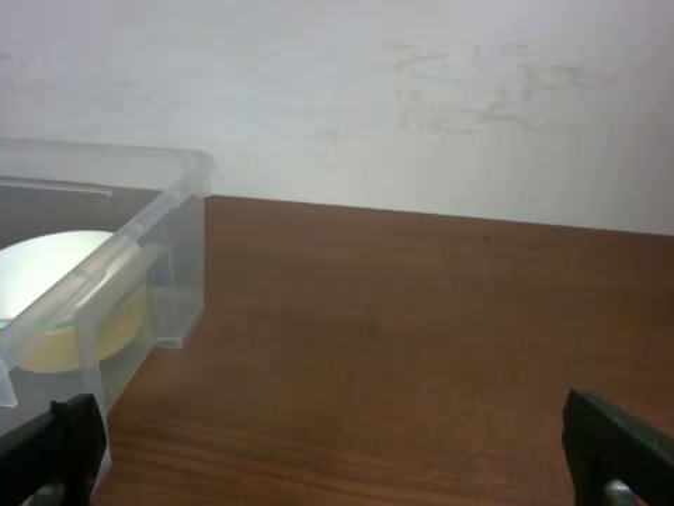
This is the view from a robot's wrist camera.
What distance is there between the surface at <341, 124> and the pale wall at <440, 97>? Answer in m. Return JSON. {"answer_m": 0.123}
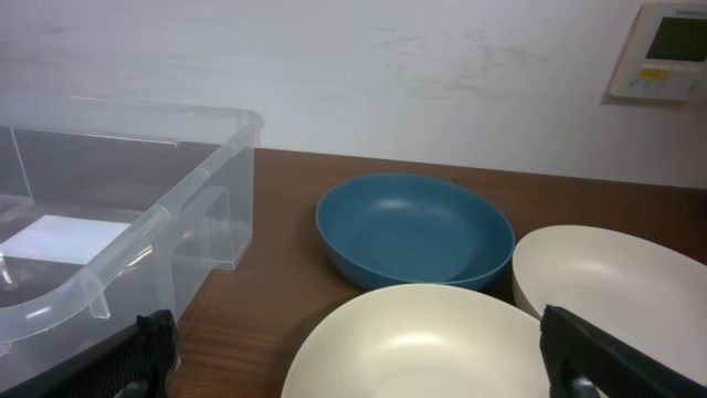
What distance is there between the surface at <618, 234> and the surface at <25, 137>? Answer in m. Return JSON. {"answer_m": 0.639}
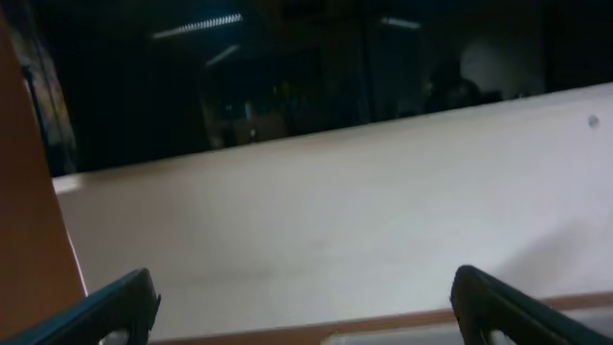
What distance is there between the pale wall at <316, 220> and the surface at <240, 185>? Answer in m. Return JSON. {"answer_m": 0.166}
